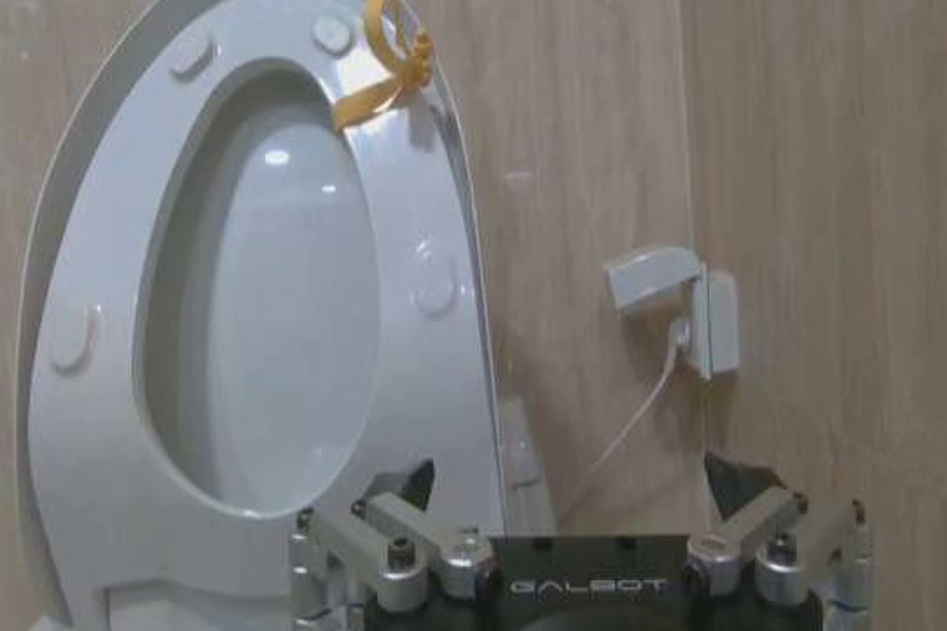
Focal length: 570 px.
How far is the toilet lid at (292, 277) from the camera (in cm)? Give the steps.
Physical size ≈ 37.3 cm
Opposite edges: (23, 308), (476, 256)
Size in pixels = √((476 − 23)² + (308 − 256)²) = 456 px
Depth = focal length × physical size ÷ size in pixels = 570 × 37.3 ÷ 456 = 46.6 cm
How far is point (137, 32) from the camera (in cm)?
52.2
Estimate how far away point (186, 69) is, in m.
0.499
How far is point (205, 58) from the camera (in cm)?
50.3
